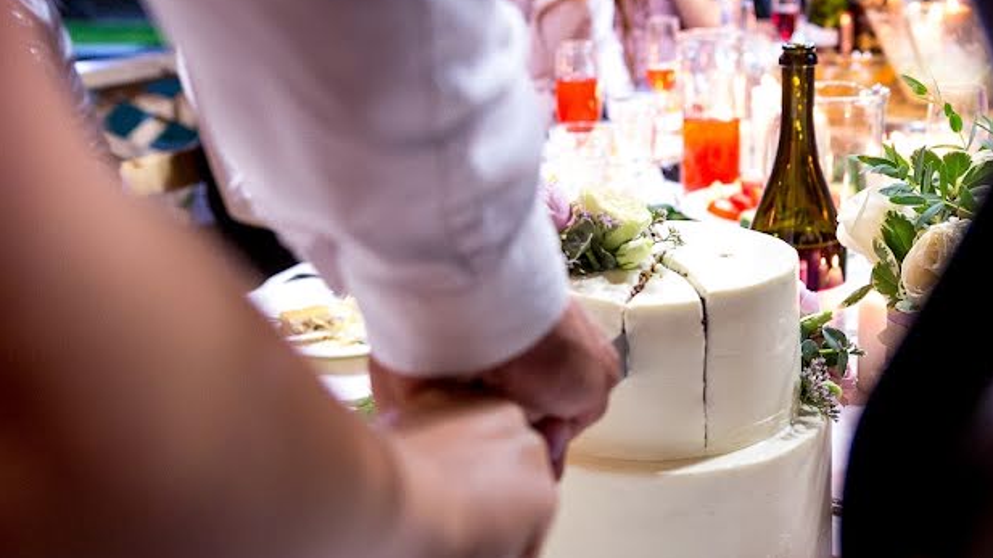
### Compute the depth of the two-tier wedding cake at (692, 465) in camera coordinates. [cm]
93.3 cm.

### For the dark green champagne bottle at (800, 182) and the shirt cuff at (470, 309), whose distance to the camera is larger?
The dark green champagne bottle.

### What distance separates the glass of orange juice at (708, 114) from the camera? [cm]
174.4 cm.

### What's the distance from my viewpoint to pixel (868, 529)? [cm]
74.7 cm.

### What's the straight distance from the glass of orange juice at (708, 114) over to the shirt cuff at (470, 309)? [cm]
101.5 cm.

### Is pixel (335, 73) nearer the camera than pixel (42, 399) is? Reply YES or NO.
NO.

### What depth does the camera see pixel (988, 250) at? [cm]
70.1 cm.

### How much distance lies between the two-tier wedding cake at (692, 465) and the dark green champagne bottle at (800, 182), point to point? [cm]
56.1 cm.

